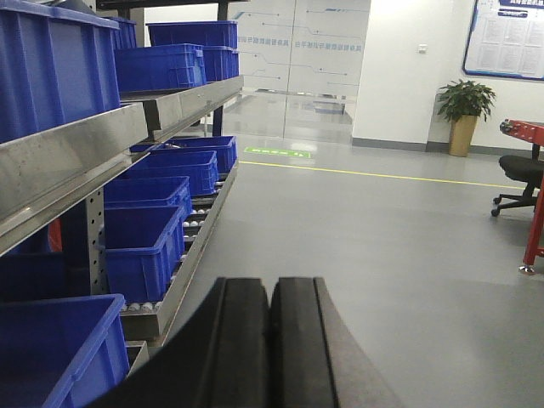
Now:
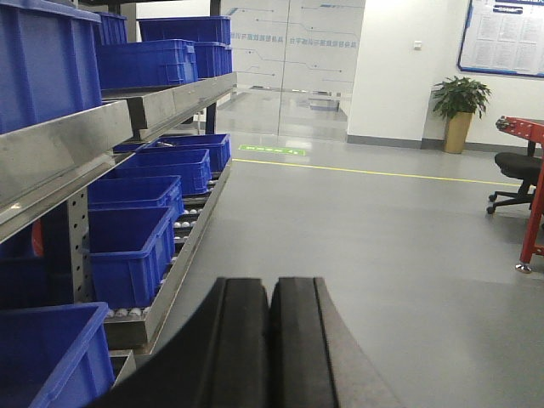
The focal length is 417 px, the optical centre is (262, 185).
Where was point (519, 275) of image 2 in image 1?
[523, 277]
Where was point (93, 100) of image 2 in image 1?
[112, 102]
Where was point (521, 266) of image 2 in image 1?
[525, 268]
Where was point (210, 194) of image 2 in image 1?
[217, 195]
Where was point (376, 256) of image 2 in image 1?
[380, 256]
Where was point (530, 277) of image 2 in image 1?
[534, 279]
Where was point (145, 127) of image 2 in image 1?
[159, 128]
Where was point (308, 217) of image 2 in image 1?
[313, 218]
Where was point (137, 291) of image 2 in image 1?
[149, 286]
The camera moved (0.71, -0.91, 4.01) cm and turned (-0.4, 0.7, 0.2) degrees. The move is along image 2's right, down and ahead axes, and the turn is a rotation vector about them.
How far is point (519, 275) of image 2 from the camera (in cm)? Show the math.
In image 1: (523, 277)
Lens distortion: small
Corrected for the turn = (523, 277) rotated by (0.4, -0.7, -0.2) degrees = (516, 272)
Shift in x = 516 - 519 = -3 px, too small to triangulate
Depth by eye: about 214.3 cm
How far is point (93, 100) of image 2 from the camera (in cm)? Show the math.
In image 1: (112, 102)
Lens distortion: small
Corrected for the turn = (112, 102) rotated by (0.4, -0.7, -0.2) degrees = (106, 99)
Shift in x = 106 - 93 = 13 px
Pixels from centre = 106 - 262 = -156 px
Depth = (focal length * move right - pixels from centre * move ahead) / shift = (417 * 0.71 - (-156) * 4.01) / 13 = (296.07 - (-625.56)) / 13 = 921.63 / 13 = 70.9 cm
